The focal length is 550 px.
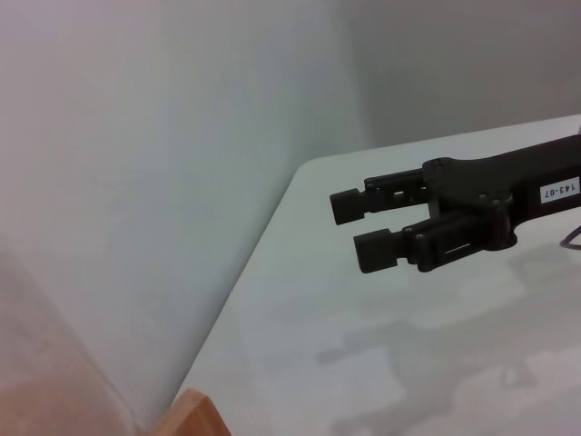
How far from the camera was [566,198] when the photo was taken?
290 mm

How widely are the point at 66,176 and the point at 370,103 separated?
0.567 meters

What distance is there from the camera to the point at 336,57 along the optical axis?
82.5 cm

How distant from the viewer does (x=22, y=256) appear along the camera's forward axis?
1.224ft

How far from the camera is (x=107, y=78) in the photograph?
445 mm

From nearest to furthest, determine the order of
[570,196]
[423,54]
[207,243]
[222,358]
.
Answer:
[570,196]
[222,358]
[207,243]
[423,54]

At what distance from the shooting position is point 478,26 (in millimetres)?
759

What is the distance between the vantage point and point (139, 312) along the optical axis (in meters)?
0.462

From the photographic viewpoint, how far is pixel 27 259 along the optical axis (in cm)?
37.6

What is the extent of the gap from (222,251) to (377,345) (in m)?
0.216

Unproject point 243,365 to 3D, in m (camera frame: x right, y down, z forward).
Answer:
(-0.032, 0.118, 0.447)

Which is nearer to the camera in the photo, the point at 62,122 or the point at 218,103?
the point at 62,122

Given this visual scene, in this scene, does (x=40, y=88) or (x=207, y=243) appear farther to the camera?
(x=207, y=243)

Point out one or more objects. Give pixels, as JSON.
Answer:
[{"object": "wooden stand", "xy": [195, 413]}]

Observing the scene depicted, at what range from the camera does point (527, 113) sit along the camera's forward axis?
81.1 cm

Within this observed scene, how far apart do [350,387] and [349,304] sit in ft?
0.277

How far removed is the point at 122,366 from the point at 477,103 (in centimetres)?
63.1

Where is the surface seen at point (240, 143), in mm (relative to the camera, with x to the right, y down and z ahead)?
(-48, -84, 605)
